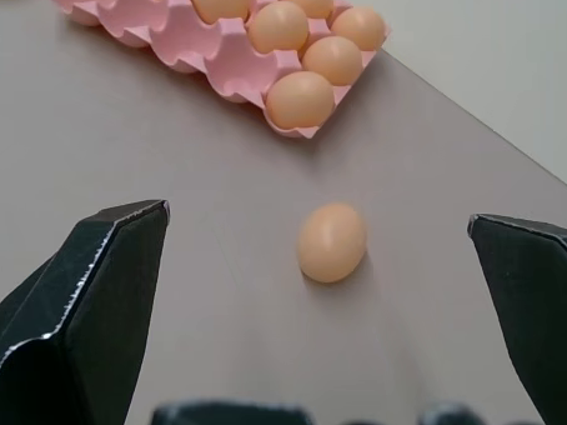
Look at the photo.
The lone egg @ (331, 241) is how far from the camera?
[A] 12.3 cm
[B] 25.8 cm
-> [B]
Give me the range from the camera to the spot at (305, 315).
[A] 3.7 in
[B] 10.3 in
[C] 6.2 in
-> [B]
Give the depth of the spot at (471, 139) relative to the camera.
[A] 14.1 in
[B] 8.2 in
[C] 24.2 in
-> [A]
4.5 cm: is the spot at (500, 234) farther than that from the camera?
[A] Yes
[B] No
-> [A]
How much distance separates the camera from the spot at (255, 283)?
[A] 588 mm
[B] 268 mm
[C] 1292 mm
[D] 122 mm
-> [B]
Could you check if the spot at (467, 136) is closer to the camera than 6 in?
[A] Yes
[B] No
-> [B]
